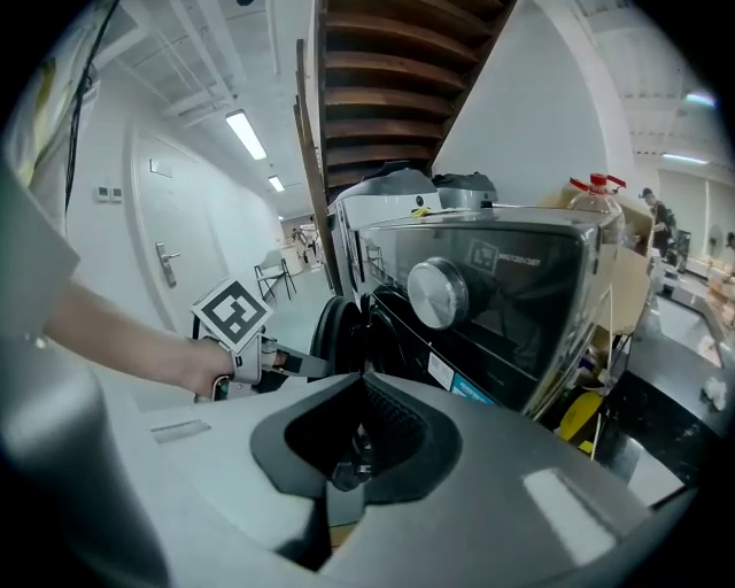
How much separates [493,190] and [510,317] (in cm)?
142.9

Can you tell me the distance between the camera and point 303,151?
139.7 cm

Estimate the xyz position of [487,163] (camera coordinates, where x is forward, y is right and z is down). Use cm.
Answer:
(98.7, 92.9, -97.3)

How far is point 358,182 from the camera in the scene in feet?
5.11

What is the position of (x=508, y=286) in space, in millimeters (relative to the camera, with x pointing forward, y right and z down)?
(90, 88, -3)

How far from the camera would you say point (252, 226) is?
2722 mm

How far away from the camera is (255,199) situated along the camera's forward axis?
298.1 cm

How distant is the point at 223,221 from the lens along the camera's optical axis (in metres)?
1.82

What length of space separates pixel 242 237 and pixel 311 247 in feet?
5.36

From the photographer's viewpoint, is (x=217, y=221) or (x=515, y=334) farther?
(x=217, y=221)

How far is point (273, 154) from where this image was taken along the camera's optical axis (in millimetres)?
2342

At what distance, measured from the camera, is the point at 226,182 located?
1.91 metres

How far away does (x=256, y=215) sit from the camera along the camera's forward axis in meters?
2.98

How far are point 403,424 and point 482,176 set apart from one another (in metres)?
1.50

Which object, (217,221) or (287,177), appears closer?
(217,221)

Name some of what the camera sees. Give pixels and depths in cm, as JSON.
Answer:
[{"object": "dial", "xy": [436, 292], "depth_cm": 13.3}]

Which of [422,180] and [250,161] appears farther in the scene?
[250,161]

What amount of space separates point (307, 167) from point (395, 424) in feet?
6.56
